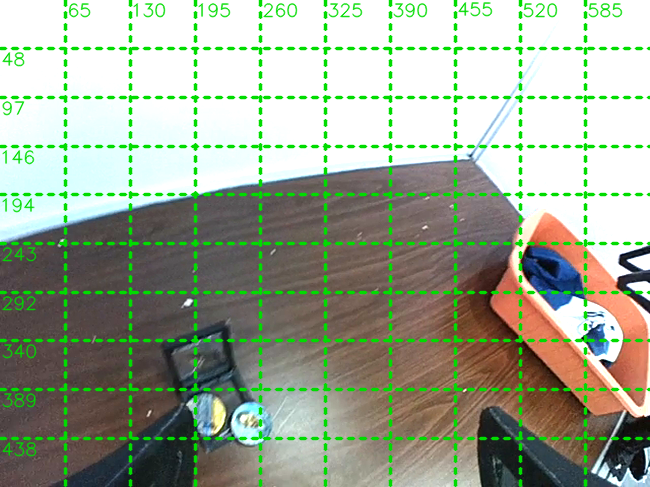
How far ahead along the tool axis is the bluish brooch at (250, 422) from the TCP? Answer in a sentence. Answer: The approach depth from the fingertips to the bluish brooch at (250, 422) is about 0.15 m.
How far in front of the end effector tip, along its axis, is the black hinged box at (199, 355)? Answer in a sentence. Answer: The fingertips would draw even with the black hinged box at (199, 355) after a forward move of 0.18 m.
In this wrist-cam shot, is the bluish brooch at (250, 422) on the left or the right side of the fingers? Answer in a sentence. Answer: To grasp the bluish brooch at (250, 422), the jaws have to slide left.
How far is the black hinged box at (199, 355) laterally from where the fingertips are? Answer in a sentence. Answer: The sideways correction needed to align the end effector with the black hinged box at (199, 355) is 0.14 m to the left.
